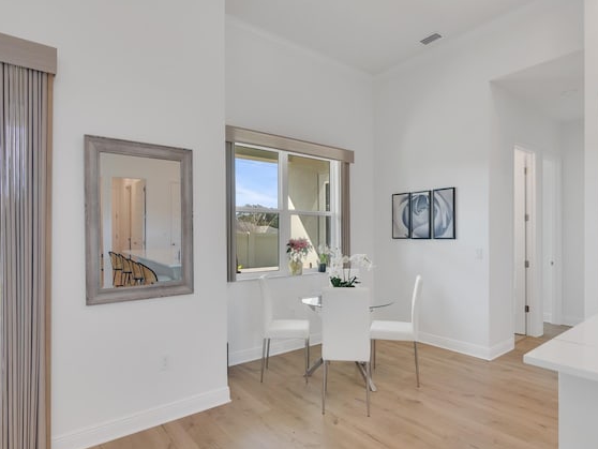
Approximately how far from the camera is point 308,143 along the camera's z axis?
433 centimetres

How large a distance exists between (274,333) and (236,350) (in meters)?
0.71

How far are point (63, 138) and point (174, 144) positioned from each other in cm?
68

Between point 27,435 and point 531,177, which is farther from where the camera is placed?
point 531,177

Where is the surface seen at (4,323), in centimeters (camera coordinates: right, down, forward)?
(-161, 54, 201)

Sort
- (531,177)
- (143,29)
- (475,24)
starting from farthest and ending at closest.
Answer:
(531,177) → (475,24) → (143,29)

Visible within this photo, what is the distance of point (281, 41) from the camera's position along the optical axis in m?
4.19

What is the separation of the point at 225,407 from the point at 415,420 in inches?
56.2

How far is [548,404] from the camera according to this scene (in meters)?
2.82

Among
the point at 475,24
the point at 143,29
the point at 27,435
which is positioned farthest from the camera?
the point at 475,24

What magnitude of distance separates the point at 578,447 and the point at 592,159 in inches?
89.3

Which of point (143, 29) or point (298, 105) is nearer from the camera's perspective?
point (143, 29)

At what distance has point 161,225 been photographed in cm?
266

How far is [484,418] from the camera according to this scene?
8.58 ft

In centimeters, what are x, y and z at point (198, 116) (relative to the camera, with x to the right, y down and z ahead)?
(-76, -82, 283)

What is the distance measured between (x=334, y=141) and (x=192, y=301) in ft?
9.32

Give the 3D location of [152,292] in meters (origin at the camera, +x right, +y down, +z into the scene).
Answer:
(-1.03, 0.48, 2.59)

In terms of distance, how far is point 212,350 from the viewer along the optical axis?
9.31 ft

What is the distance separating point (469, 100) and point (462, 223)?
53.2 inches

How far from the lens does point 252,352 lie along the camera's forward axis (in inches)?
154

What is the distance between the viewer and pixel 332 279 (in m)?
3.23

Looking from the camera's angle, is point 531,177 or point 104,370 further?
point 531,177

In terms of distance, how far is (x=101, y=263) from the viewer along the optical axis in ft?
7.83
